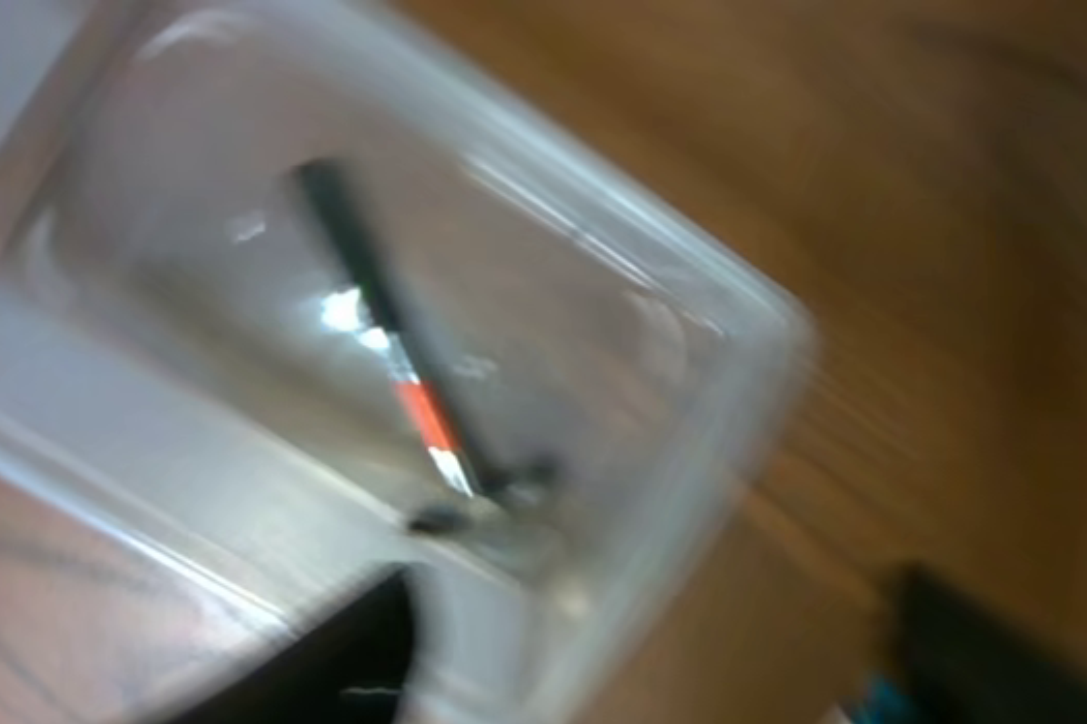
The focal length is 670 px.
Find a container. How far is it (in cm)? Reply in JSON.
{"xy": [199, 420], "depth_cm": 30.6}
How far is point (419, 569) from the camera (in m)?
0.320
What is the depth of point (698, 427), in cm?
32.7
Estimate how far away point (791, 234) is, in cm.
32.4
